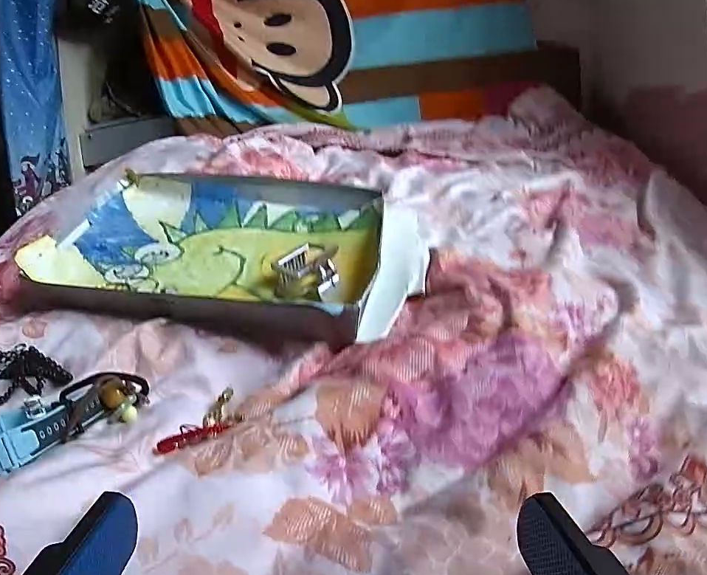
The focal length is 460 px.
**Question:** Is the gap between the camera and the bed seen at column 467, row 385 smaller than 20 cm? Yes or no?
**Answer:** no

**Question:** distance from camera to the shallow box lid seen at column 201, row 245?
**Answer:** 47.5 cm

**Question:** What's the camera's distance to the small metal hair clip seen at column 305, row 271?
**Answer:** 38.9 cm

**Question:** How far back from the lens is pixel column 89, row 24?
**Answer:** 117.3 cm

**Question:** From where this photo was taken, how far away is the striped monkey blanket seen at column 319, row 1?
**Answer:** 147.4 cm

**Question:** Looking at this photo, is pixel column 601, row 562 or pixel column 46, row 299 farther from where the picture was taken?
**Answer:** pixel column 46, row 299

**Question:** Next: depth of pixel column 21, row 224 minus depth of pixel column 533, row 527.
**Answer:** 50.2 cm

